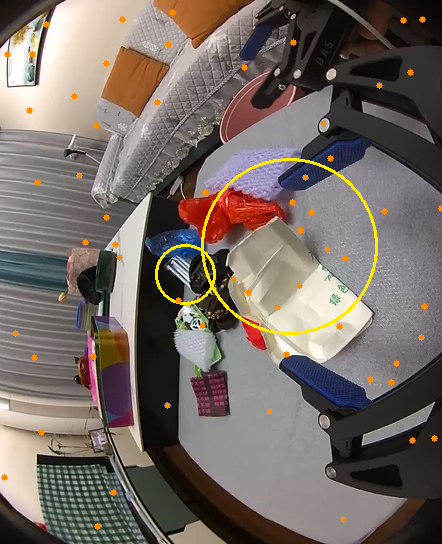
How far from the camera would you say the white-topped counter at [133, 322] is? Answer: ~36.8 cm.
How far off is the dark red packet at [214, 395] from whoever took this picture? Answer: ~28.7 cm.
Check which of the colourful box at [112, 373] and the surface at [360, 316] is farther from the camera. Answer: The colourful box at [112, 373].
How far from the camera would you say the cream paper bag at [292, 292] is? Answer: ~20.3 cm.
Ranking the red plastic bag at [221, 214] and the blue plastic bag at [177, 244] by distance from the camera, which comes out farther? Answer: The blue plastic bag.
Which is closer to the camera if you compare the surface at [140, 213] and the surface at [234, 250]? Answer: The surface at [234, 250].
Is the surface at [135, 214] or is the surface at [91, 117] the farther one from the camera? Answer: The surface at [91, 117].
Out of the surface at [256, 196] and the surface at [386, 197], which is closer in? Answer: The surface at [386, 197].
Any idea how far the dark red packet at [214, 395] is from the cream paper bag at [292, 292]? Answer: ~21.0 cm.
